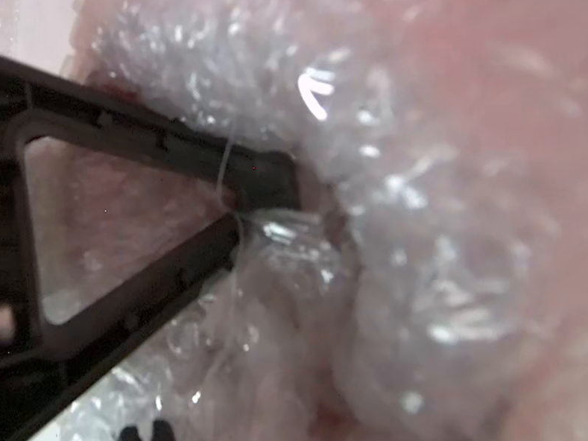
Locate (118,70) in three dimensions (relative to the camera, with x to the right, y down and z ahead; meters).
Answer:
(-0.032, -0.026, 0.087)

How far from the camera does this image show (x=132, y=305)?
0.309 ft

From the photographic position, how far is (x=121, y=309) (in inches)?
3.63

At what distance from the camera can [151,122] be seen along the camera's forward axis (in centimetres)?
9.4

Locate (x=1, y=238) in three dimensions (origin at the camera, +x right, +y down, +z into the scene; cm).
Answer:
(-5.0, 0.3, 7.8)

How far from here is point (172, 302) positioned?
9.9 centimetres

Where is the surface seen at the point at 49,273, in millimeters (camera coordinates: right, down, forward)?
(-51, 11, 98)

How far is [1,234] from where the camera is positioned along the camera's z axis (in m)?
0.078

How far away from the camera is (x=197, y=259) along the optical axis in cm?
10.5

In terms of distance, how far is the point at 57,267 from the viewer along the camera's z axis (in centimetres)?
9.9

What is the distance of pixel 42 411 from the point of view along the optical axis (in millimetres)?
79

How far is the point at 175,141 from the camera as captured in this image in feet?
0.326
